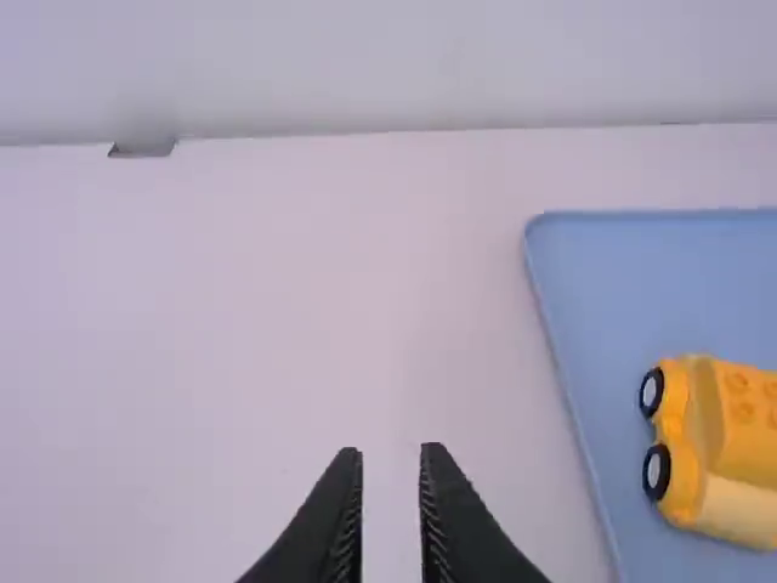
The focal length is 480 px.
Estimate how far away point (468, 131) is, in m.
0.511
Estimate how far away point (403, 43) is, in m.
0.468
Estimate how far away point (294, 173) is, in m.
0.465
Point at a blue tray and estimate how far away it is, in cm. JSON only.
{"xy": [637, 288], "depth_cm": 35.2}
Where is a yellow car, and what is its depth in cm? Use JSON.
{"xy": [710, 462], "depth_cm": 22.7}
